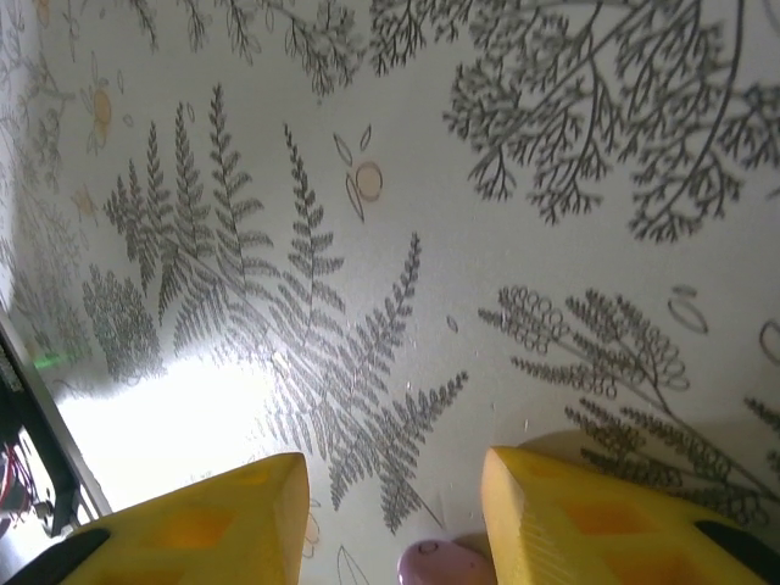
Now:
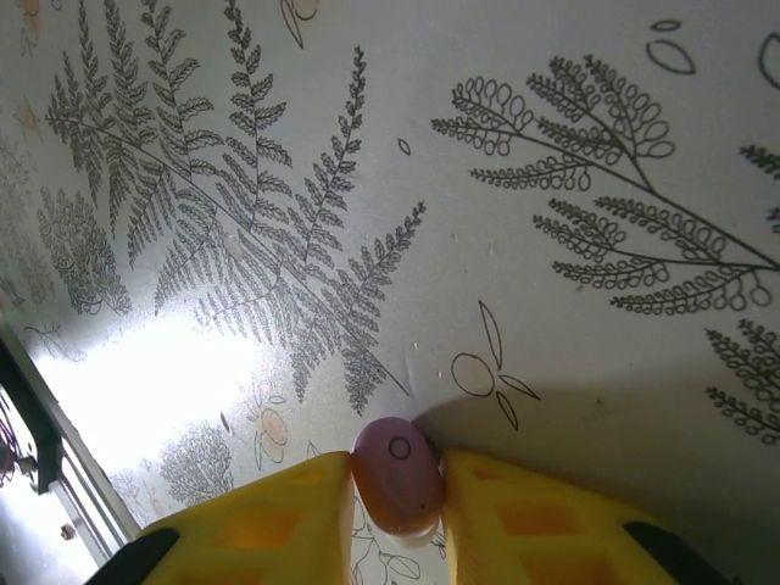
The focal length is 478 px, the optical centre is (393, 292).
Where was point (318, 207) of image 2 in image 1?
[367, 352]
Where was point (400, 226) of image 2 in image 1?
[443, 385]
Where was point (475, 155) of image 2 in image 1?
[516, 347]
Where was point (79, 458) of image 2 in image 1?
[97, 510]
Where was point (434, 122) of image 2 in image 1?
[480, 311]
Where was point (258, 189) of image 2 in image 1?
[311, 322]
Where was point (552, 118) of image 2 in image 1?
[586, 336]
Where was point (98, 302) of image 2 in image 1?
[136, 376]
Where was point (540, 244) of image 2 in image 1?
[570, 431]
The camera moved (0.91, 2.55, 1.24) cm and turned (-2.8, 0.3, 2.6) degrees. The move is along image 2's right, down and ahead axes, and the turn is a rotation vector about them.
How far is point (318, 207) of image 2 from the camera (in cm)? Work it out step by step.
In image 1: (367, 352)
Lens distortion: small
Corrected for the turn = (367, 352) rotated by (2.8, -0.3, -2.6) degrees = (367, 330)
Shift in y = 330 - 207 = 123 px
Pixels from centre = 330 - 292 = 38 px
Depth = (focal length * move down - pixels from centre * move ahead) / shift = (478 * 2.55 - 38 * 1.24) / 123 = (1218.9 - 47.12) / 123 = 1171.78 / 123 = 9.5 cm
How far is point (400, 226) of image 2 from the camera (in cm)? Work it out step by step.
In image 1: (443, 385)
Lens distortion: small
Corrected for the turn = (443, 385) rotated by (2.8, -0.3, -2.6) degrees = (444, 359)
Shift in y = 359 - 226 = 133 px
Pixels from centre = 359 - 292 = 67 px
Depth = (focal length * move down - pixels from centre * move ahead) / shift = (478 * 2.55 - 67 * 1.24) / 133 = (1218.9 - 83.08) / 133 = 1135.82 / 133 = 8.5 cm
